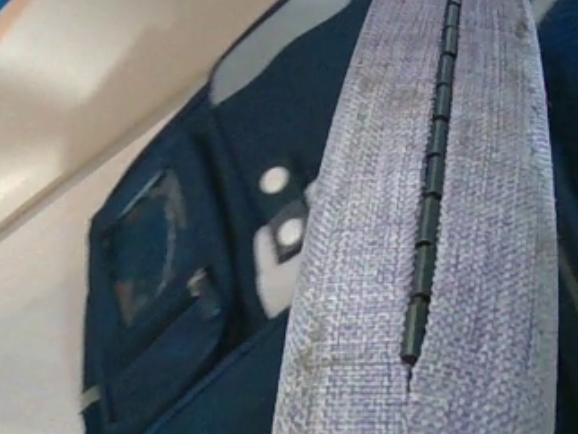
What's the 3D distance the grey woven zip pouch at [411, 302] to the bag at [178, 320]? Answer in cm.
~32.6 centimetres
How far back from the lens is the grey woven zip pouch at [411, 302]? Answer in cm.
~6.8 centimetres
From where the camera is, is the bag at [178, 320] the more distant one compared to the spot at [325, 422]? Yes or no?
yes
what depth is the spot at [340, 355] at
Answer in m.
~0.068 metres
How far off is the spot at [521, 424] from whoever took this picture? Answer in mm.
~63 millimetres
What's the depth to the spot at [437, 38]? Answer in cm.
~8.7 centimetres
